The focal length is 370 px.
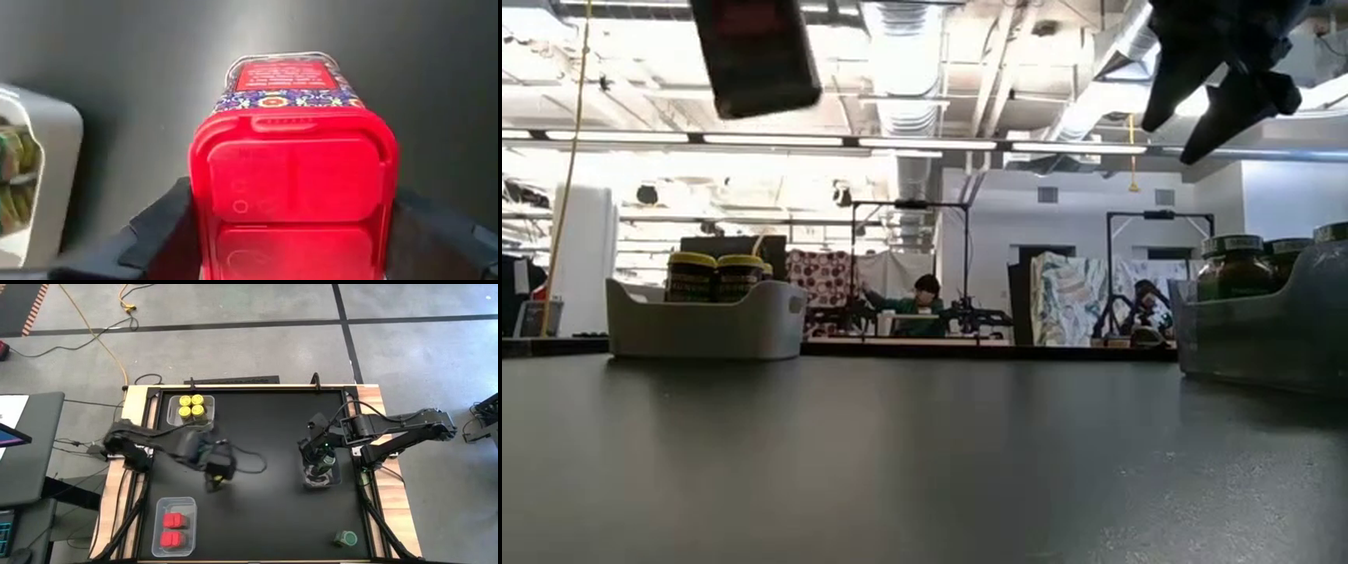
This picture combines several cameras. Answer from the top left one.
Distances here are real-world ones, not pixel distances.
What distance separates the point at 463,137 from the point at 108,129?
1.071ft

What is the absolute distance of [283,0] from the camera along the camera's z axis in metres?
0.323

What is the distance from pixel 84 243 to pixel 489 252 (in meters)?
0.404

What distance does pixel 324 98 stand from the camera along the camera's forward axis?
9.2 centimetres

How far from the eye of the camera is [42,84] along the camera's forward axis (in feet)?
1.245

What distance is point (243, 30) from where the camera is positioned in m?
0.333

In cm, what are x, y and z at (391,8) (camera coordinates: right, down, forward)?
(12.0, -11.1, 30.7)

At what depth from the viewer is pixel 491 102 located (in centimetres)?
30.1

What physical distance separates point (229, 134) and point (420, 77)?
275 mm

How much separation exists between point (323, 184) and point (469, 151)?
27.9 cm

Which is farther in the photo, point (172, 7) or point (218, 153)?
point (172, 7)

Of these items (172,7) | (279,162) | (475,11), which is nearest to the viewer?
(279,162)

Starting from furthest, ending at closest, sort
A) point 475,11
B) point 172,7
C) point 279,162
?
point 172,7
point 475,11
point 279,162

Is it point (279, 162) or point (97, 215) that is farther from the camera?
point (97, 215)

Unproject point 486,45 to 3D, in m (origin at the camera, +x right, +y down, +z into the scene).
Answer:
(0.193, -0.077, 0.297)

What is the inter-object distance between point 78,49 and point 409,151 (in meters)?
0.327

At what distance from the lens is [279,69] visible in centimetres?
12.5

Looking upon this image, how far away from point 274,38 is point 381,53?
9.4 cm

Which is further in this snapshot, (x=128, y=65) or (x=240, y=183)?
(x=128, y=65)

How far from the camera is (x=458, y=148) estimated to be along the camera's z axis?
0.310 metres

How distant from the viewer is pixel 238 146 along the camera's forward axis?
3.29 inches

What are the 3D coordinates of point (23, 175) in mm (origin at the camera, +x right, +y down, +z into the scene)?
(-208, 33, 342)

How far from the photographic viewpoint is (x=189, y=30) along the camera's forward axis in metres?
0.343
